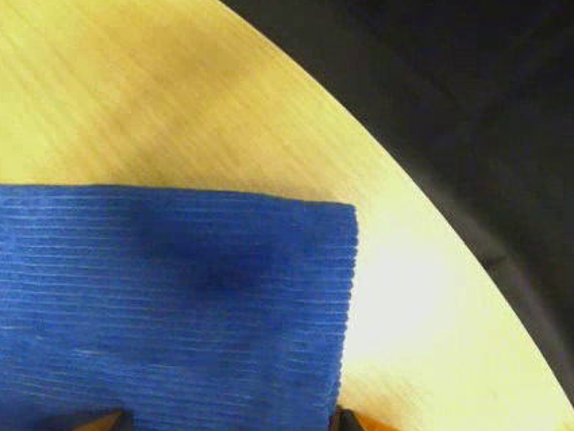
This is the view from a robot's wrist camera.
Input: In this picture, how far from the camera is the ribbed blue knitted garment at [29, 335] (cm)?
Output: 12.4
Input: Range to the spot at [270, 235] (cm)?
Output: 13.4
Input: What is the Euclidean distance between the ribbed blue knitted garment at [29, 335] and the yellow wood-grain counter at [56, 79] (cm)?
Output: 11.1
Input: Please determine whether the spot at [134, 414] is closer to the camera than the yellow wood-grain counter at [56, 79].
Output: Yep
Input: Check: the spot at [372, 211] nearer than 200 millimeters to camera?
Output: Yep
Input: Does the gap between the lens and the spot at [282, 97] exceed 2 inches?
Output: Yep
